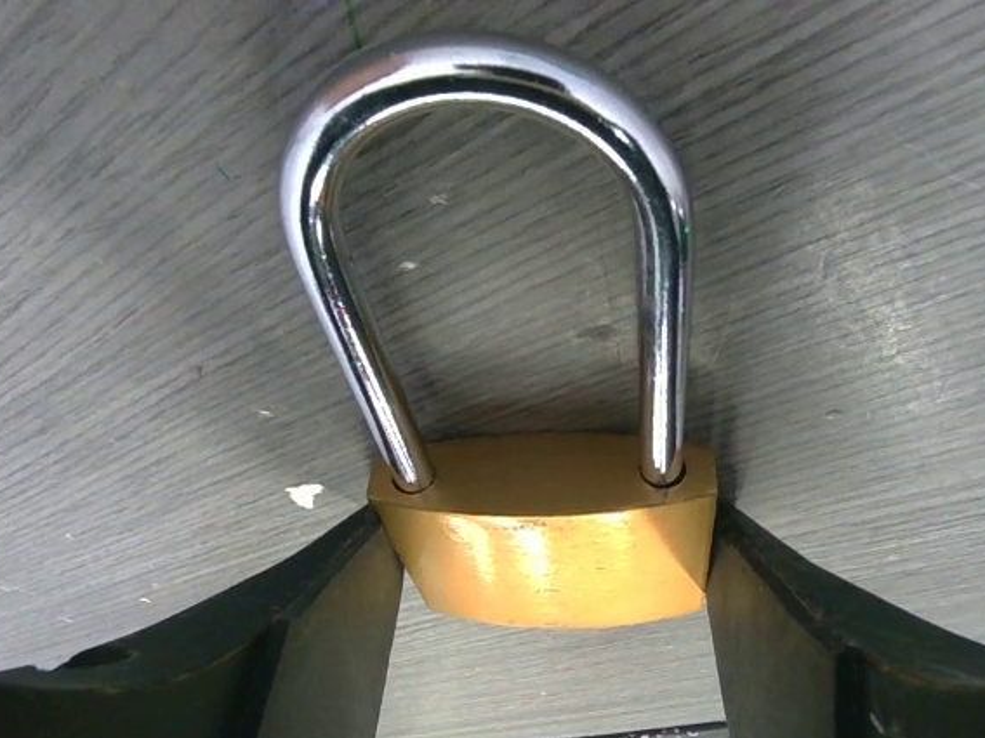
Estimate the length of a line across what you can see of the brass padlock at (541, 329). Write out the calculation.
Real span ~ 4.7 cm
Opposite edges: (334, 349), (687, 315)
Span in pixels = sqrt((687 - 334)**2 + (349 - 315)**2) = 355 px
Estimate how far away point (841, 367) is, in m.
0.11
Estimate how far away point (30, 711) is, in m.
0.05
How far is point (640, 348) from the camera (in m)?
0.10
